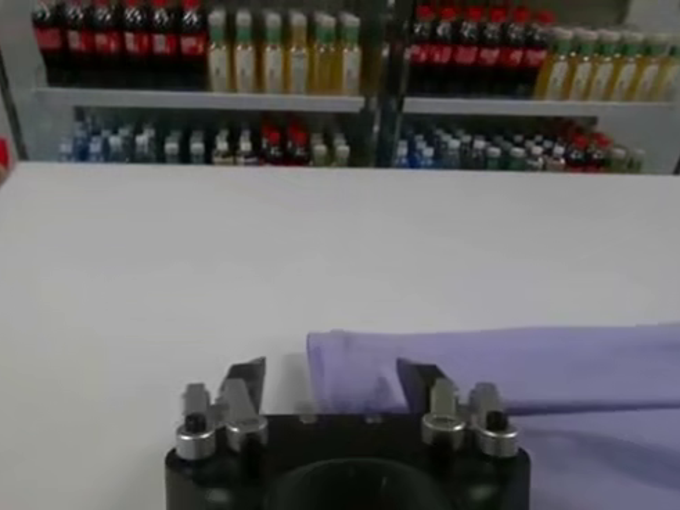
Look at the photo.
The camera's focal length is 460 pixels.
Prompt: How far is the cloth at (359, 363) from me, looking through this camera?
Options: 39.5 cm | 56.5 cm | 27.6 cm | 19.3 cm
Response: 27.6 cm

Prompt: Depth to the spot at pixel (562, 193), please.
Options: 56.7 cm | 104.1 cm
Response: 56.7 cm

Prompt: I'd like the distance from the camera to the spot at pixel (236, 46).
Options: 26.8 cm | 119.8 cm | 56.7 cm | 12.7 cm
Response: 119.8 cm

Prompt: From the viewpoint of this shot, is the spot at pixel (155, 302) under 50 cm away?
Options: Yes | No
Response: Yes

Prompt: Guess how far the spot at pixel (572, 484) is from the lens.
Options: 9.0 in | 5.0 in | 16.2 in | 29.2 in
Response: 9.0 in

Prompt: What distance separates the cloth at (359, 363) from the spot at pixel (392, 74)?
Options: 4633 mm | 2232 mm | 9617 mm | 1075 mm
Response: 1075 mm

